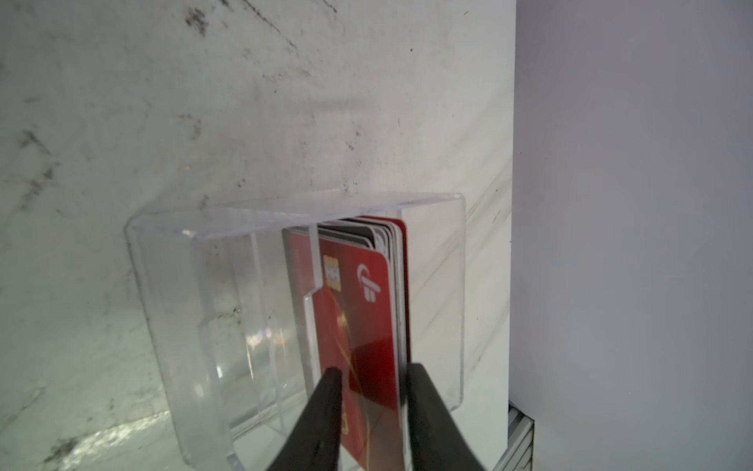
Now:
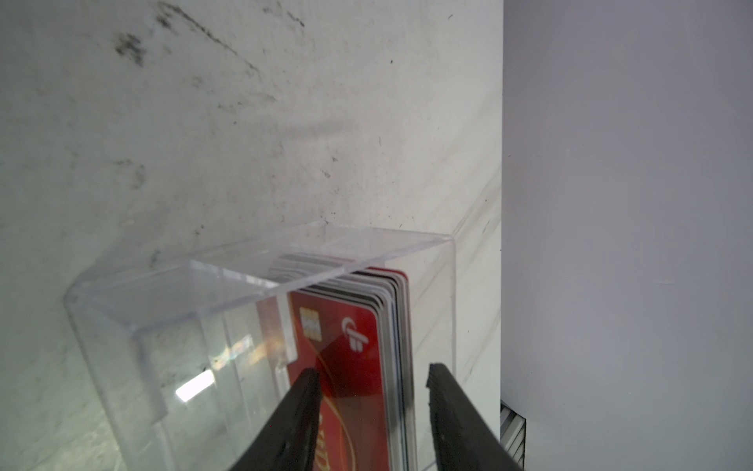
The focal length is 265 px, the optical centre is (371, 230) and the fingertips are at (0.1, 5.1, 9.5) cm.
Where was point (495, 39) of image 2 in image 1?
[507, 36]
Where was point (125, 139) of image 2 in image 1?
[188, 96]
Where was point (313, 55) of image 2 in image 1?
[343, 38]
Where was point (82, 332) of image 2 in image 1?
[138, 259]
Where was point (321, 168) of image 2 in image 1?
[346, 141]
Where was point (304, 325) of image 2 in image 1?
[327, 273]
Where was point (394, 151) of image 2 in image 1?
[411, 132]
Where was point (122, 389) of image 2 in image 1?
[171, 303]
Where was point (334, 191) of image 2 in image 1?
[356, 163]
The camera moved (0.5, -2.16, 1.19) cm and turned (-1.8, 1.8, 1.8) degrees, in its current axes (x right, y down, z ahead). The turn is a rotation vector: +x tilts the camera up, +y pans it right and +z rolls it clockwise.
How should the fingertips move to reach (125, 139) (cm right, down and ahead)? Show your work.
Same point in image 1: (188, 96)
Lens distortion: small, but non-square pixels can throw off triangulation
Depth ≈ 8.8 cm
Right of the camera ≈ -8.2 cm
Down from the camera ≈ -2.8 cm
Offset = (right, down, depth) - fingertips = (-8.2, -2.8, 8.8) - (0.1, 5.1, 9.5) = (-8.3, -7.9, -0.7) cm
Between the fingers? no
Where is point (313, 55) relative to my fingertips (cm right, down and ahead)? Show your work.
Same point in image 1: (343, 38)
Lens distortion: small, but non-square pixels can throw off triangulation
Depth ≈ 12.5 cm
Right of the camera ≈ -2.7 cm
Down from the camera ≈ -7.7 cm
Offset = (right, down, depth) - fingertips = (-2.7, -7.7, 12.5) - (0.1, 5.1, 9.5) = (-2.8, -12.8, 3.0) cm
Between the fingers? no
